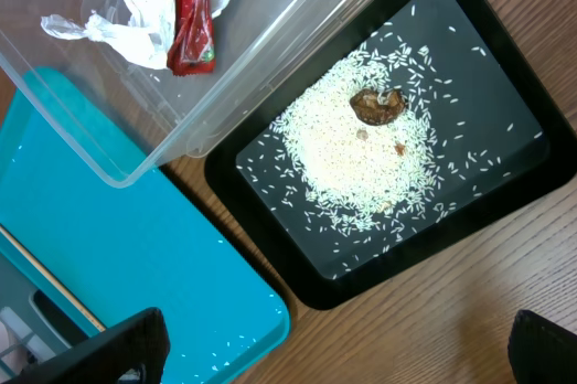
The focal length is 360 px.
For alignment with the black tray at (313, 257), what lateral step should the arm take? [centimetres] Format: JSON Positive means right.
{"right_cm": -2.6}

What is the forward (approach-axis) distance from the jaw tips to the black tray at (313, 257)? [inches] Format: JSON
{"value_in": 9.7}

